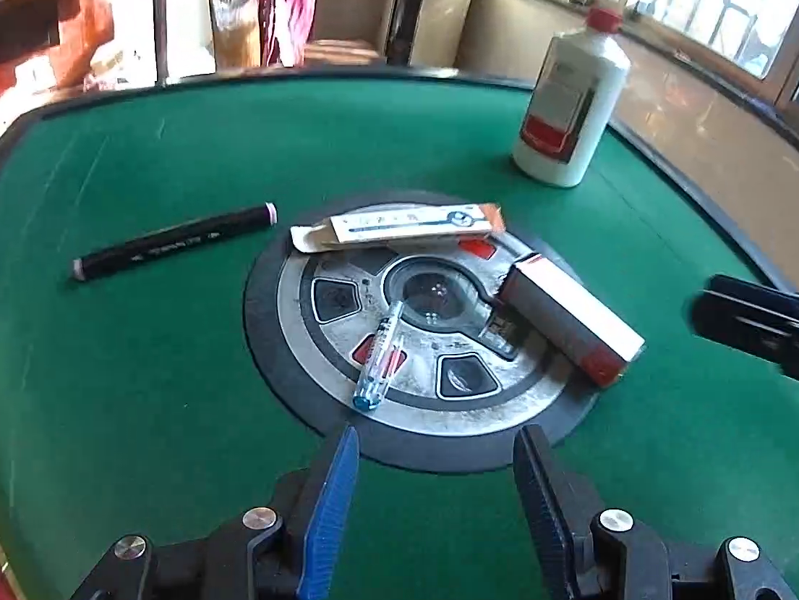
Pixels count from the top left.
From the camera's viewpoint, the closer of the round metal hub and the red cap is the round metal hub.
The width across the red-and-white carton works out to 39 millimeters.
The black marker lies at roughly 252 millimeters from the camera.
